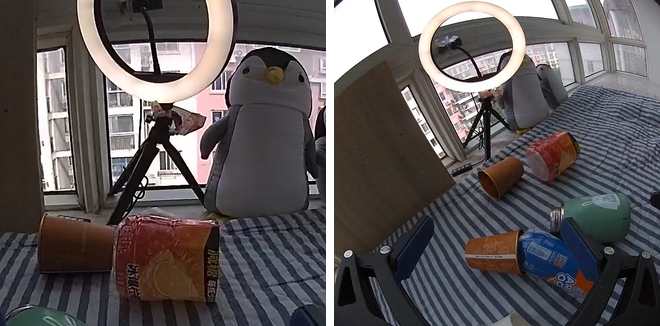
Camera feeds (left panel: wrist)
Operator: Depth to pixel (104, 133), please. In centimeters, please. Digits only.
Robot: 61.9
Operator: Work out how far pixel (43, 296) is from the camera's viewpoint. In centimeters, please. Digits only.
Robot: 32.8
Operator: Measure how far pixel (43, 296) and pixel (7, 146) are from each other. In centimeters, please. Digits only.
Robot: 27.9
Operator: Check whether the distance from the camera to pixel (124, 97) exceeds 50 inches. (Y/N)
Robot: N
